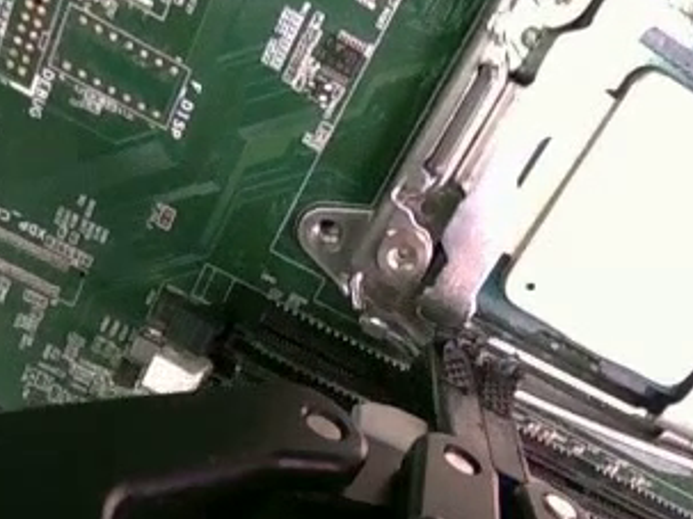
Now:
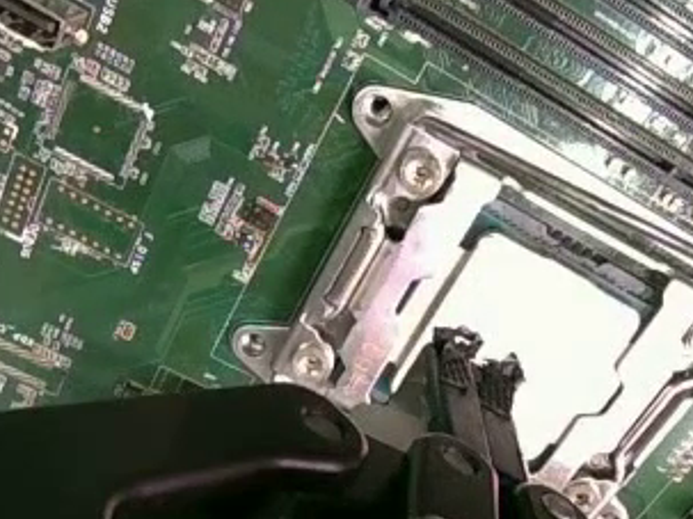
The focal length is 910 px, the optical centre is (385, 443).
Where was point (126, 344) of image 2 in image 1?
[164, 235]
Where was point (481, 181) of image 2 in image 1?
[642, 0]
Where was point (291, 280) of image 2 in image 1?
[378, 145]
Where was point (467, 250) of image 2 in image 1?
[616, 98]
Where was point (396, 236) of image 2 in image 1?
[523, 79]
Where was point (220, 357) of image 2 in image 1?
[283, 252]
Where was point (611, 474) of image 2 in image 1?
out of view
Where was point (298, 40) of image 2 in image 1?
out of view
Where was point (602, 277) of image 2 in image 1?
out of view
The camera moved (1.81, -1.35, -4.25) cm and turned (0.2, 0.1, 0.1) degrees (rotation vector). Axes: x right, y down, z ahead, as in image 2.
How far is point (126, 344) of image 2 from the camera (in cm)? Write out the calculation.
Same point in image 1: (164, 235)
Lens distortion: small
With the camera's turn undone = (164, 235) rotated by (-0.2, -0.1, -0.1) degrees = (162, 239)
Shift in y = 239 - 344 = -105 px
Pixels from centre = 239 - 443 = -204 px
Depth = (focal length × move down - pixels from centre × move ahead) / shift = (910 × (-1.35) - (-204) × (-4.25)) / (-105) = (-1228.5 - 867) / (-105) = -2095.5 / (-105) = 20.0 cm
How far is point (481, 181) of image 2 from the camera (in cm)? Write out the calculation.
Same point in image 1: (642, 0)
Lens distortion: small
With the camera's turn undone = (642, 0) rotated by (-0.2, -0.1, -0.1) degrees = (639, 4)
Shift in y = 4 - 181 = -177 px
Pixels from centre = 4 - 443 = -439 px
Depth = (focal length × move down - pixels from centre × move ahead) / shift = (910 × (-1.35) - (-439) × (-4.25)) / (-177) = (-1228.5 - 1865.75) / (-177) = -3094.25 / (-177) = 17.5 cm
